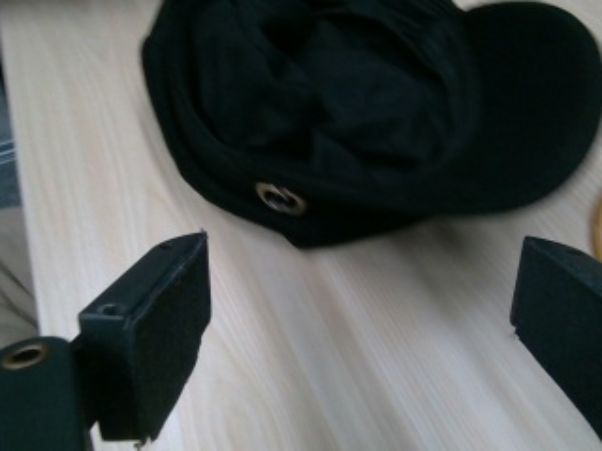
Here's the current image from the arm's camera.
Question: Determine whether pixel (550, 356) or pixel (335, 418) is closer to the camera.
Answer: Pixel (550, 356).

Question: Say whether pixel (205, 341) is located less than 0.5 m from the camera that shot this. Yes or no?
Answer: Yes.

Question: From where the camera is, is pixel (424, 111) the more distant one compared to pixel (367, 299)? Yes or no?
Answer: Yes.

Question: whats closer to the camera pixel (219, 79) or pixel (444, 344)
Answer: Pixel (444, 344).

